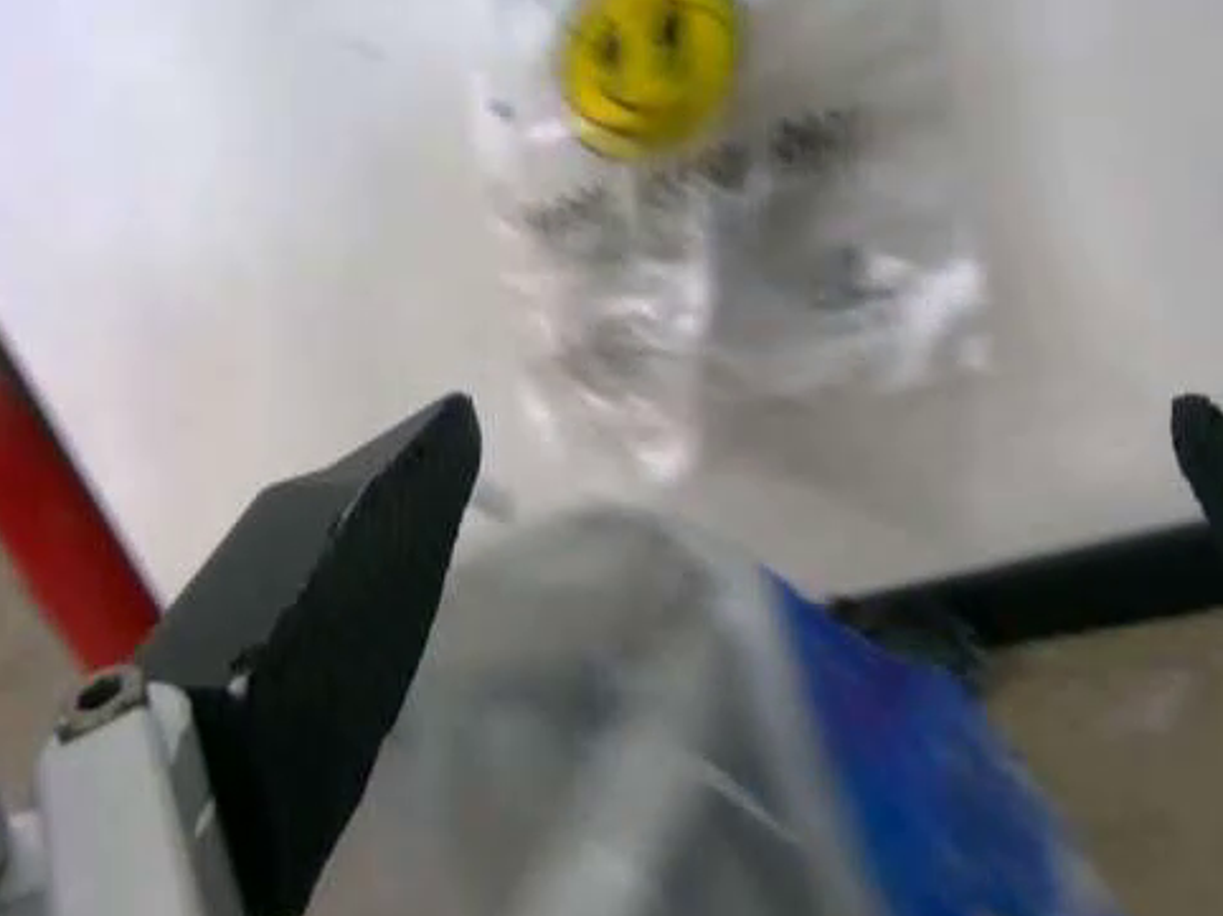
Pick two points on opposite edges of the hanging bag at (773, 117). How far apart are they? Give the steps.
True size ≈ 28.7 cm
Edge pixels: (481, 142), (952, 102)
Apparent size = √((952 − 481)² + (142 − 102)²) = 473 px
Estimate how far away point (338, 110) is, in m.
0.59
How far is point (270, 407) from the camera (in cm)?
72.4
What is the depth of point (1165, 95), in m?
0.43
